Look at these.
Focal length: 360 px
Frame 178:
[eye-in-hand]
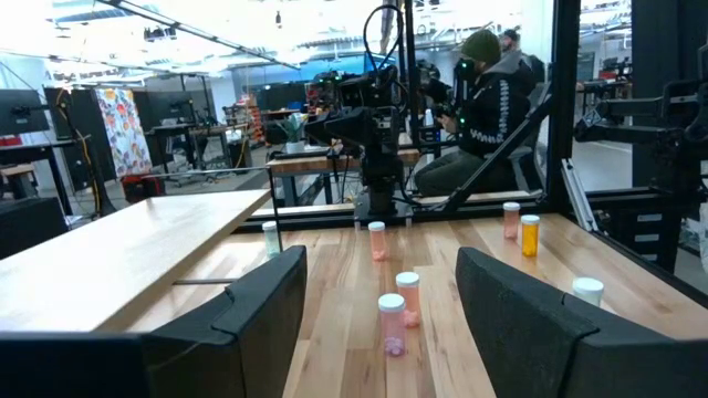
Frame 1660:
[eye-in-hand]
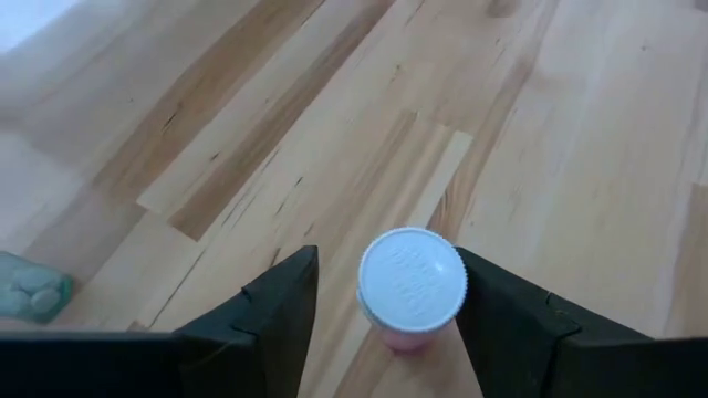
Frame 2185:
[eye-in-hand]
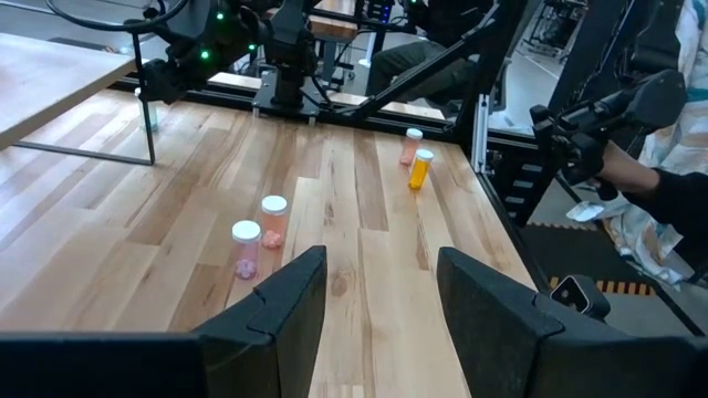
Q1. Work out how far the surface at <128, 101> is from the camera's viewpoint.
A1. 2 ft.

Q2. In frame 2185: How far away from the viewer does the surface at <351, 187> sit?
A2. 2 ft.

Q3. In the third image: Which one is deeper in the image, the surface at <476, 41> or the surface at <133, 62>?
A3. The surface at <476, 41>.

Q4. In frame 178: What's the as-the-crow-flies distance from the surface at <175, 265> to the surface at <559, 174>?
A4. 2 ft.

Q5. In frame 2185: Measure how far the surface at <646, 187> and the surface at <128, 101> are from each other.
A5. 3 ft.

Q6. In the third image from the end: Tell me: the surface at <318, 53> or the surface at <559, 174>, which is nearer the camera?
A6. The surface at <559, 174>.

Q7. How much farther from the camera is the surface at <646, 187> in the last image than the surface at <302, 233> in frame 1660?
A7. 1 ft.

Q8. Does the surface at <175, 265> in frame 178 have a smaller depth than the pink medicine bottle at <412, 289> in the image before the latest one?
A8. Nope.

